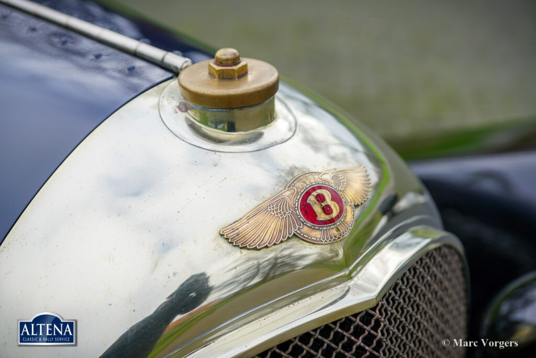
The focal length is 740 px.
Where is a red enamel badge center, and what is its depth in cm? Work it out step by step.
Pixel: (321, 205)
Edge pixels: (299, 203), (344, 208)
Span in pixels = sqrt((344 - 299)^2 + (208 - 203)^2) = 45 px
Actual span ≈ 3.4 cm
Distance from the camera = focal length * actual span / span in pixels = 740 * 3.4 / 45 = 55.9 cm
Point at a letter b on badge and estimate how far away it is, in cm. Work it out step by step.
Pixel: (323, 205)
Edge pixels: (313, 192), (332, 218)
Span in pixels = sqrt((332 - 313)^2 + (218 - 192)^2) = 32 px
Actual span ≈ 2.4 cm
Distance from the camera = focal length * actual span / span in pixels = 740 * 2.4 / 32 = 55.5 cm
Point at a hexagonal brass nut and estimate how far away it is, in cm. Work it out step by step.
Pixel: (227, 69)
Edge pixels: (208, 71), (247, 69)
Span in pixels = sqrt((247 - 208)^2 + (71 - 69)^2) = 39 px
Actual span ≈ 3.0 cm
Distance from the camera = focal length * actual span / span in pixels = 740 * 3.0 / 39 = 56.9 cm
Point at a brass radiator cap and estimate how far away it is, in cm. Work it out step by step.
Pixel: (229, 82)
Edge pixels: (178, 84), (278, 79)
Span in pixels = sqrt((278 - 178)^2 + (84 - 79)^2) = 100 px
Actual span ≈ 7.6 cm
Distance from the camera = focal length * actual span / span in pixels = 740 * 7.6 / 100 = 56.2 cm
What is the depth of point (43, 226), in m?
0.529
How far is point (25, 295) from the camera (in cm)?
51.5
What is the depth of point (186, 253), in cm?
52.4
